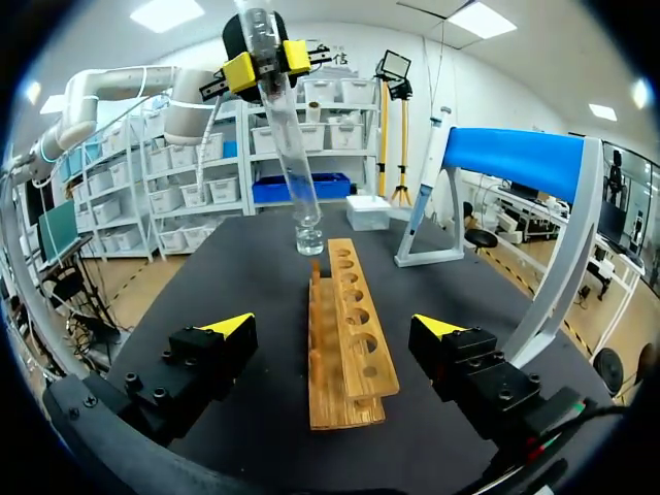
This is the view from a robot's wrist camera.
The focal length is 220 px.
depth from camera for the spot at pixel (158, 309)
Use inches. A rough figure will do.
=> 11
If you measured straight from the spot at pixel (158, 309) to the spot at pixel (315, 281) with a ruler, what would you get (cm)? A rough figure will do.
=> 30
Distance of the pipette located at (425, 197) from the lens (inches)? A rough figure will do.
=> 13
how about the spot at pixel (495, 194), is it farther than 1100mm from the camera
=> yes
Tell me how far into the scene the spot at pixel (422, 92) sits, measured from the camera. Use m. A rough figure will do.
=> 1.97
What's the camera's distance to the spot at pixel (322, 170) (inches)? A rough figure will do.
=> 91
